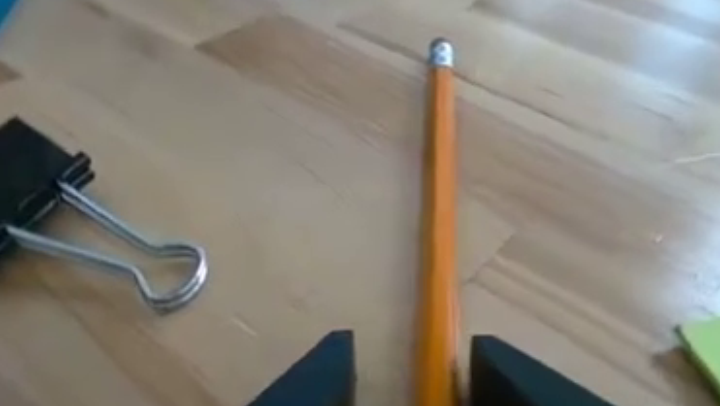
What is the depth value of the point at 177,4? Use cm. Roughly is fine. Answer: Maybe 19cm.
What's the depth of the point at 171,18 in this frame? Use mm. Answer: It's 180mm away.
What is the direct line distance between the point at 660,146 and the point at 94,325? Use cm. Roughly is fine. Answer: The distance is about 13cm.
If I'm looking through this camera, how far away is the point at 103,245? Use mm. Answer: Roughly 104mm.
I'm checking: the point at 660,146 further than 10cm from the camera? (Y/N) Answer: Y
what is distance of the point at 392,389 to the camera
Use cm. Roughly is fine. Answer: Approximately 9cm.
